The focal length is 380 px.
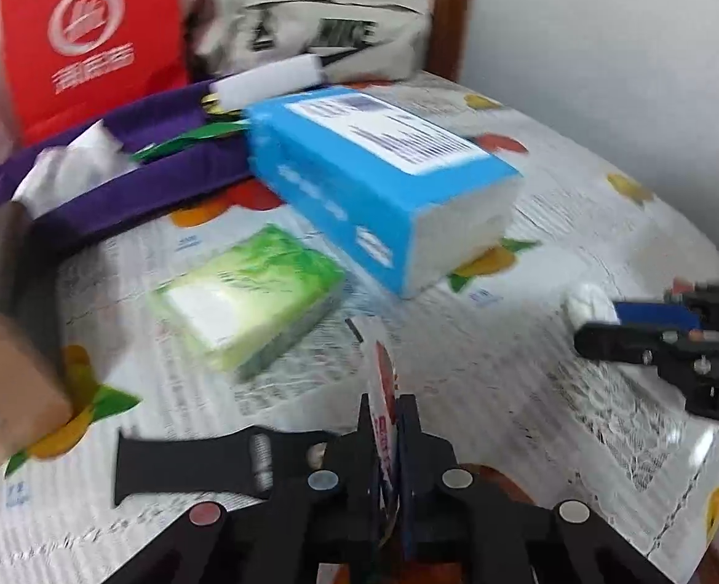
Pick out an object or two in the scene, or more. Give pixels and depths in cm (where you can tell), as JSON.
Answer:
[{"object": "green pocket tissue pack", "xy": [250, 301], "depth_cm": 14.6}, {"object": "red tomato", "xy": [382, 406]}, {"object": "fruit-patterned plastic tablecloth", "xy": [544, 375], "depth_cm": 15.7}, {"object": "large blue-wrapped tissue pack", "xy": [385, 203], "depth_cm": 15.3}]

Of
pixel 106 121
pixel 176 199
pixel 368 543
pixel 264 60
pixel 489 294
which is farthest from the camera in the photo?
pixel 264 60

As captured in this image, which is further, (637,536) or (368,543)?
(637,536)

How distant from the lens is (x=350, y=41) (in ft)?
1.381

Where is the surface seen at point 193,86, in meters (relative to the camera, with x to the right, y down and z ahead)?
(-0.190, -0.232, 0.352)

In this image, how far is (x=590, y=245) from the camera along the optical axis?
0.233 meters

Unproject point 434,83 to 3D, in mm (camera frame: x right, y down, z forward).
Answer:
(112, -328, 518)

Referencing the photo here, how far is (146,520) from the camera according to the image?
102 mm

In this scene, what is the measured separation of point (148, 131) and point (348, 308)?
0.322 metres

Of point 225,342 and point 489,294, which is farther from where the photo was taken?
point 489,294

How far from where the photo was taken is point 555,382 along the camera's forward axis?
15.5 centimetres

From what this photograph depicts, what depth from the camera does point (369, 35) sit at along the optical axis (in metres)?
0.429

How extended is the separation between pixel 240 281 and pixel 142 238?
11.1 centimetres

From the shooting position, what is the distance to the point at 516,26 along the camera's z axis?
0.504 meters

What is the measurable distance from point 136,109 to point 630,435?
1.622 ft

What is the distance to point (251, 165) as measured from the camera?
249 mm

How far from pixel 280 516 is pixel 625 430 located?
15.9 centimetres

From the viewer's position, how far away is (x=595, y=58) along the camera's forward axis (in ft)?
1.369
